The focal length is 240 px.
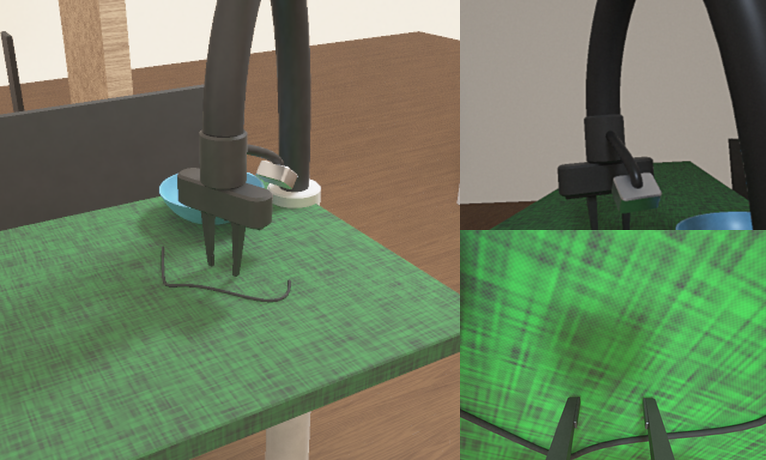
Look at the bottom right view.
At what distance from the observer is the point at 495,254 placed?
3.62 inches

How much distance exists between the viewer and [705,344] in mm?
117

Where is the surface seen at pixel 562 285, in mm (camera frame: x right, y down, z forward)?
(-21, -25, 99)

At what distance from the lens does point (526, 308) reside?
0.350ft

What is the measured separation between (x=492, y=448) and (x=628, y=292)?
0.547 ft

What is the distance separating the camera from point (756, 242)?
8.7 cm

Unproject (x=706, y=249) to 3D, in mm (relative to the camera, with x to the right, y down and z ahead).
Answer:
(36, -36, 89)

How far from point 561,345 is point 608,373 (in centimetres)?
3.1

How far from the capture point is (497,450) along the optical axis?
0.608 feet

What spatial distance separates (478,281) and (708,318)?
0.102 meters

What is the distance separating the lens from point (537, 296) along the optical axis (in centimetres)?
10.3

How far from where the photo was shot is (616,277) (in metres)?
0.097

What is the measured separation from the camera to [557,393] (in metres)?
0.142

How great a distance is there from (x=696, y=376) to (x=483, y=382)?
12.2 cm

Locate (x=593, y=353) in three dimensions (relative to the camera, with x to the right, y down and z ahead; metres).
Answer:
(-0.010, 0.004, 0.122)

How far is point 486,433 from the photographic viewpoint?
0.559ft
